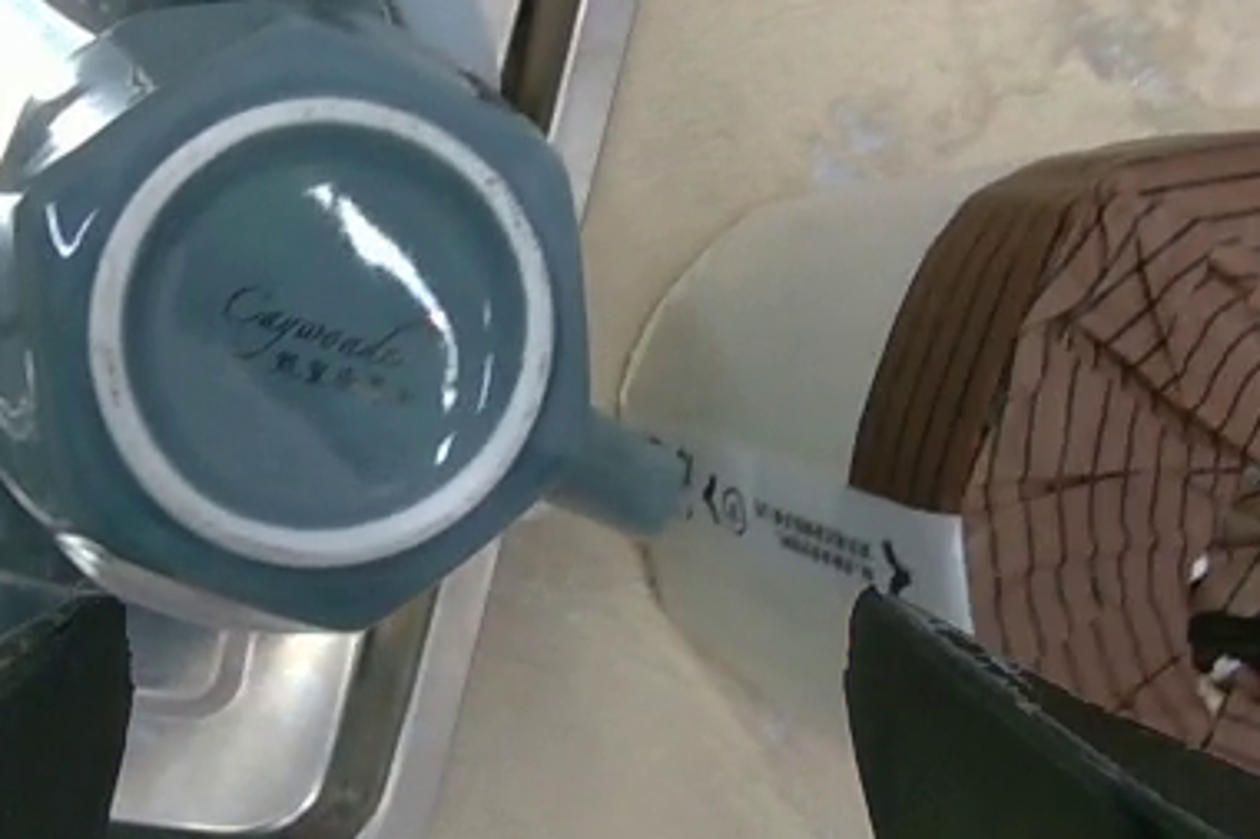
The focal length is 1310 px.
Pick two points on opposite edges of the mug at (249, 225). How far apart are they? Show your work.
True span ≈ 7.3 cm
Edges: (179, 10), (377, 618)
Apparent span = √((377 - 179)² + (618 - 10)²) = 639 px
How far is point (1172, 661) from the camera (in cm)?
17.5
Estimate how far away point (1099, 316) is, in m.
0.16
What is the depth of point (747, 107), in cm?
26.2
